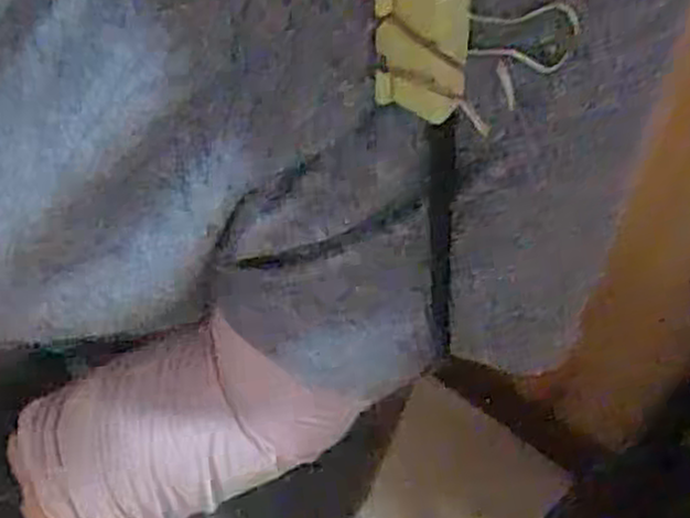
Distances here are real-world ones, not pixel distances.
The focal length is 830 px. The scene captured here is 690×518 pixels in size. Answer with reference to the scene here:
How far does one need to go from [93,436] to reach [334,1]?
0.272 metres

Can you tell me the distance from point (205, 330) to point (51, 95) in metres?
0.182

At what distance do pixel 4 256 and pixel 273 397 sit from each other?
14.4cm

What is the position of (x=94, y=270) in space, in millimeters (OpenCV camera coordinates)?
(-72, 3, 237)

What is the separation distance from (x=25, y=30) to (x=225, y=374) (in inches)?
7.78

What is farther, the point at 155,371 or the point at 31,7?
the point at 155,371

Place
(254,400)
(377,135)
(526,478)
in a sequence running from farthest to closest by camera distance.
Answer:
(526,478) > (254,400) > (377,135)

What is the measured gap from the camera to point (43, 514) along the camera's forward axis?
369mm

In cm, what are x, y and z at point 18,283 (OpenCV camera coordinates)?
(-9.7, 0.7, 24.6)

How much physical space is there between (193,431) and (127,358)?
51 millimetres

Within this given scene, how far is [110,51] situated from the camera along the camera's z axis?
0.186m

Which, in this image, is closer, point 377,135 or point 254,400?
point 377,135

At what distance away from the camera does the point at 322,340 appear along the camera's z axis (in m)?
0.258

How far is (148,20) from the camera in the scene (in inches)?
6.95

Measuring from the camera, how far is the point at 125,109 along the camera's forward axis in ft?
0.621

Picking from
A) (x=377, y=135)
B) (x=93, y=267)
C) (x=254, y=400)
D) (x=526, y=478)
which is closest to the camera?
(x=377, y=135)

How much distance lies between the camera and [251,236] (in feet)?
0.665

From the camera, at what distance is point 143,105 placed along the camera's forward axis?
0.187 metres

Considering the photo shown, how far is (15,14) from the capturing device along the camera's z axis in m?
0.187

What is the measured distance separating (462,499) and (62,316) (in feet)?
3.329

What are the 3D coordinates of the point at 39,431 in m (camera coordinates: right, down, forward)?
(-0.139, 0.079, 0.379)

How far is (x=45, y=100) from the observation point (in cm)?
20.1
